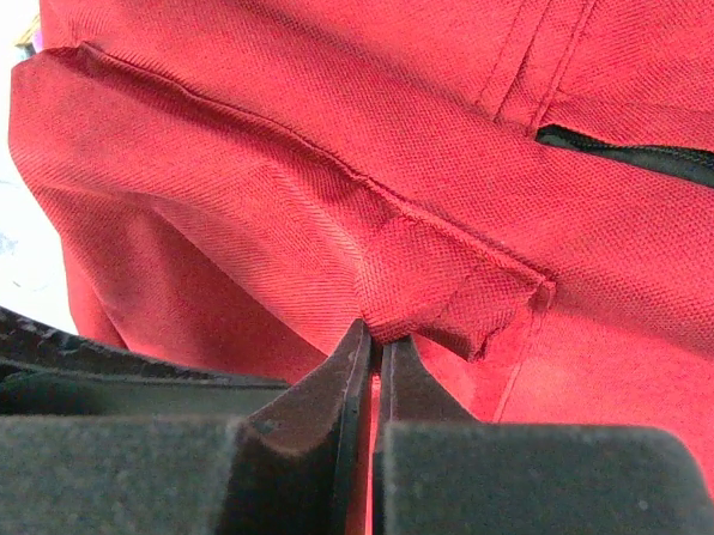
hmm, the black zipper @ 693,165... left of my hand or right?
right

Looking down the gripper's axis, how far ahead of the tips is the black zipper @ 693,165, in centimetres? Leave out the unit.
5.9

